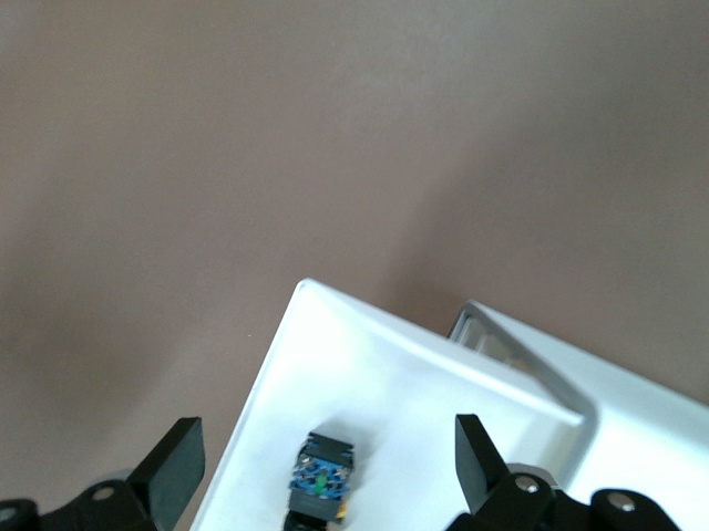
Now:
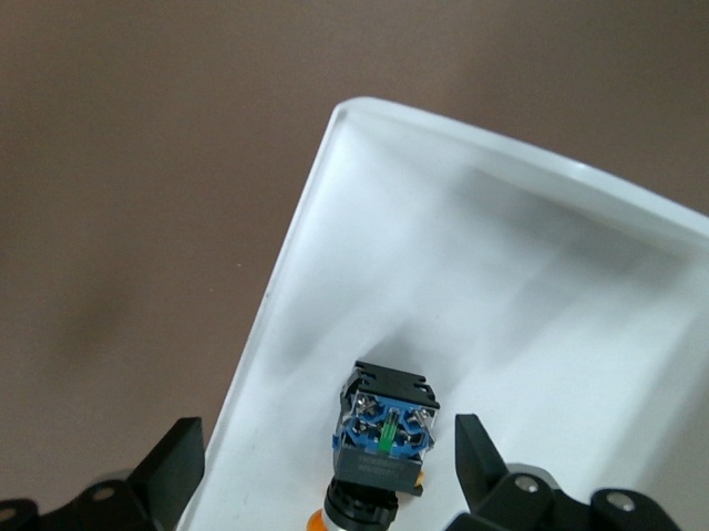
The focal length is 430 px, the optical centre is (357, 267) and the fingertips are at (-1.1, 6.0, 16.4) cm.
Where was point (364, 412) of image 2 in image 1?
[307, 467]
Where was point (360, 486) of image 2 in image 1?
[305, 515]
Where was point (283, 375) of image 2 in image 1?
[261, 437]
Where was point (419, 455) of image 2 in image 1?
[340, 497]
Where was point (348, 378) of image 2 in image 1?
[303, 443]
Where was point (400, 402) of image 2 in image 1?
[329, 462]
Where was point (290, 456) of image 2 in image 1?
[265, 492]
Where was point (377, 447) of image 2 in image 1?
[313, 490]
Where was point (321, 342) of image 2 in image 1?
[288, 418]
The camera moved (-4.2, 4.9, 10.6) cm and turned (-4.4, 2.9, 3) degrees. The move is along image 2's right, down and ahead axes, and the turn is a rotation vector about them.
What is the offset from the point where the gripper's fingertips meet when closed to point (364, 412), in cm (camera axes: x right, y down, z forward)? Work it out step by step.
Match in image 1: (307, 467)
Lens distortion: small
Without the rotation = (307, 467) rotated by (4.4, -2.9, -3) degrees = (296, 432)
Shift in x = 296 - 364 = -68 px
Pixels from centre = 296 - 357 = -61 px
Depth = (focal length * move right - pixels from centre * move ahead) / shift = (430 * (-4.2) - (-61) * 10.6) / (-68) = (-1806 - (-646.6)) / (-68) = -1159.4 / (-68) = 17.1 cm
Right of the camera = (x - centre x) * depth / focal length = (364 - 357) * 17.1 / 430 = 0.3 cm
Down from the camera = (y - centre y) * depth / focal length = (412 - 267) * 17.1 / 430 = 5.8 cm
Offset = (right, down, depth) - fingertips = (0.3, 5.8, 17.1) - (-1.1, 6.0, 16.4) = (1.4, -0.2, 0.7) cm
Would the fingertips close on that exact spot? maybe
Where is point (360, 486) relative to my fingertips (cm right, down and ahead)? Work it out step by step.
Match in image 1: (305, 515)
Lens distortion: small
Without the rotation = (305, 515) rotated by (4.4, -2.9, -3) degrees = (297, 477)
Shift in x = 297 - 360 = -63 px
Pixels from centre = 297 - 357 = -60 px
Depth = (focal length * move right - pixels from centre * move ahead) / shift = (430 * (-4.2) - (-60) * 10.6) / (-63) = (-1806 - (-636)) / (-63) = -1170 / (-63) = 18.6 cm
Right of the camera = (x - centre x) * depth / focal length = (360 - 357) * 18.6 / 430 = 0.1 cm
Down from the camera = (y - centre y) * depth / focal length = (486 - 267) * 18.6 / 430 = 9.5 cm
Offset = (right, down, depth) - fingertips = (0.1, 9.5, 18.6) - (-1.1, 6.0, 16.4) = (1.2, 3.5, 2.2) cm
Would the fingertips close on that exact spot? no
